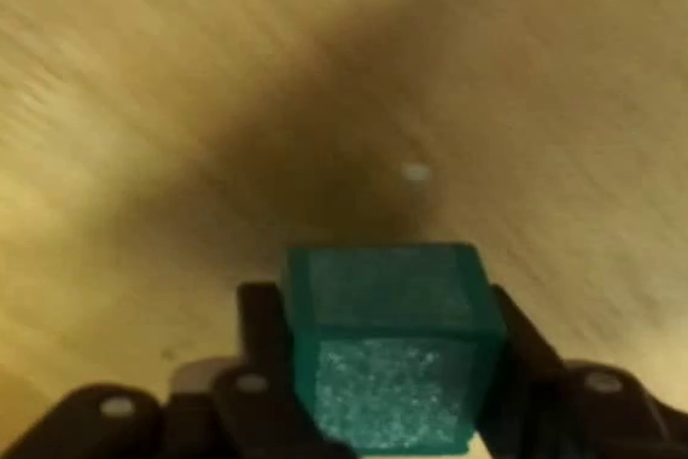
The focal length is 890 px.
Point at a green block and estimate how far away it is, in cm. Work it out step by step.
Position in the image: (392, 391)
Edges: (393, 246), (396, 456)
Size in the image = √((396 - 393)² + (456 - 246)²) = 210 px
Physical size ≈ 3.7 cm
Distance = focal length × physical size / size in the image = 890 × 3.7 / 210 = 15.7 cm
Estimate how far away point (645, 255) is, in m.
0.172
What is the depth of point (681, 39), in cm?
14.8
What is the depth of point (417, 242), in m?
0.176
